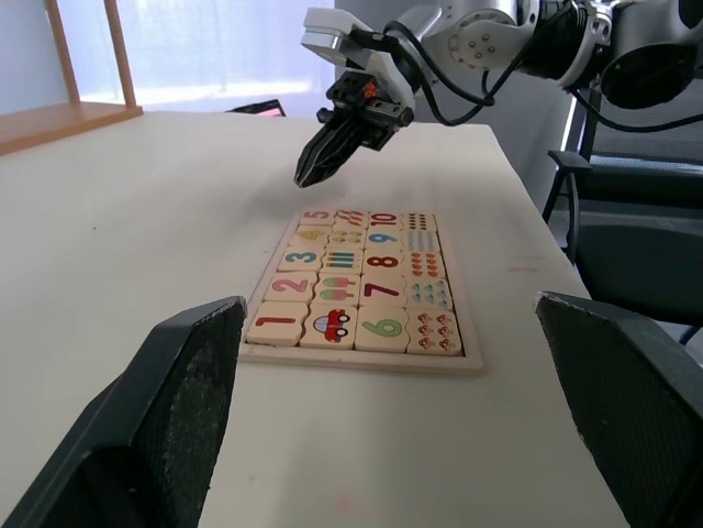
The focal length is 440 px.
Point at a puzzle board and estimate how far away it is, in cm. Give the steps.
Pixel: (359, 290)
Opposite edges: (258, 285), (464, 294)
Apparent span = √((464 − 258)² + (294 − 285)²) = 206 px
Real span ≈ 12.9 cm
Depth = focal length × real span ÷ apparent span = 440 × 12.9 ÷ 206 = 27.6 cm
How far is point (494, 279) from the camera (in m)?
0.290
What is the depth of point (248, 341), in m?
0.228
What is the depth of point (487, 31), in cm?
36.2
